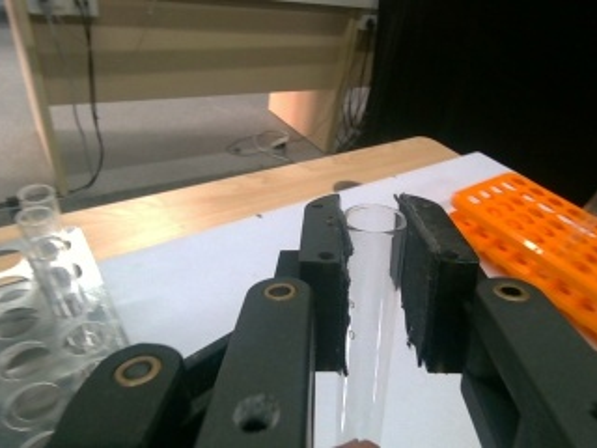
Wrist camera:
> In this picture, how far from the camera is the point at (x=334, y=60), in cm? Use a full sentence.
The camera sees the point at (x=334, y=60) at a depth of 181 cm.
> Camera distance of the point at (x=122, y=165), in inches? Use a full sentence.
Along the camera's viewing axis, the point at (x=122, y=165) is 67 in out.
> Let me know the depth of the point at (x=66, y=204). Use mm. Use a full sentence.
From the viewpoint of this photo, the point at (x=66, y=204) is 1457 mm away.
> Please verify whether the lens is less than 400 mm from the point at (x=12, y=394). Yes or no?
yes
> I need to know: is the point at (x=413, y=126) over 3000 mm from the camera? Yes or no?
no
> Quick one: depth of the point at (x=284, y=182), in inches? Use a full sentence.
The range from the camera to the point at (x=284, y=182) is 20 in.
